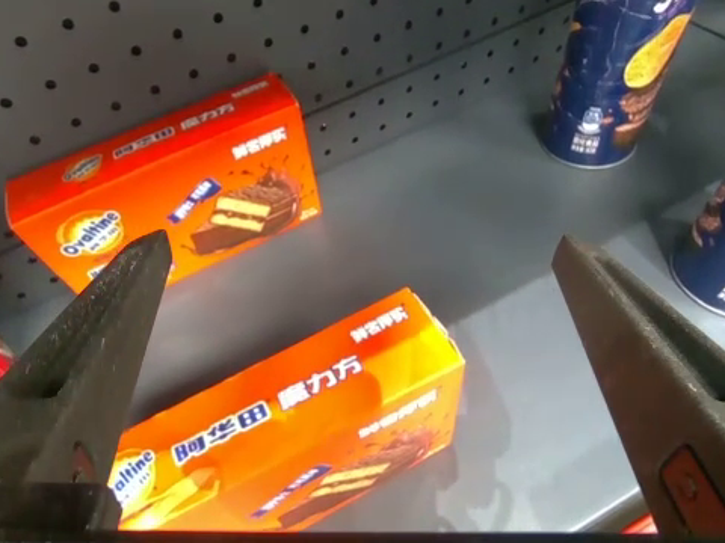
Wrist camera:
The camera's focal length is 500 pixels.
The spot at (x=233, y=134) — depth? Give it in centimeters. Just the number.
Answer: 28.4
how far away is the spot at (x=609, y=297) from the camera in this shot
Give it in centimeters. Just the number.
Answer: 10.5
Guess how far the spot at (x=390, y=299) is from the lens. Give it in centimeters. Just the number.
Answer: 20.4
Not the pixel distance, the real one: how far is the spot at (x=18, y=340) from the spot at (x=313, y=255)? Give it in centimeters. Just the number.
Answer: 21.7
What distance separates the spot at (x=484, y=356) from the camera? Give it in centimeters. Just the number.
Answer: 29.4
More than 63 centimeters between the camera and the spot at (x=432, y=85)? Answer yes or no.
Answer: no
